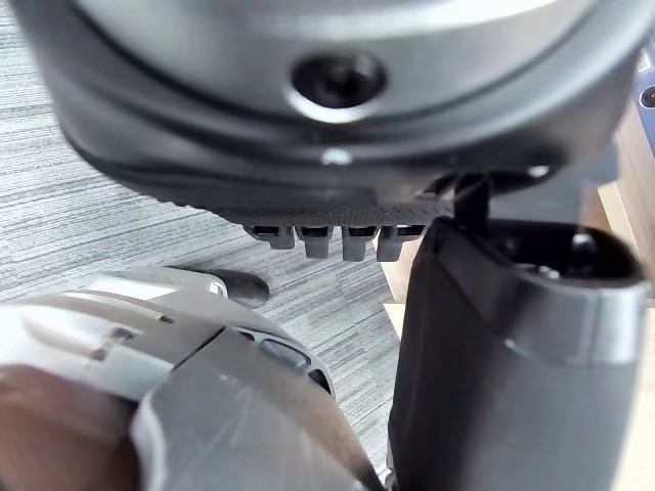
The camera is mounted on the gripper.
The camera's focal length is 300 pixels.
* **farther from viewpoint the point at column 119, row 366 vs the point at column 49, row 190:** The point at column 49, row 190.
* **farther from camera (the point at column 34, row 184 vs the point at column 457, row 345):** The point at column 34, row 184.
* **the point at column 155, row 230 observed depth:** 513 mm.
* **dist the point at column 531, row 83 to the point at column 457, row 345:** 40 mm.
* **the point at column 531, row 83 distance to camera:** 41 mm.
* **measured distance the point at column 119, row 366 to the point at column 49, row 190:** 579 mm.
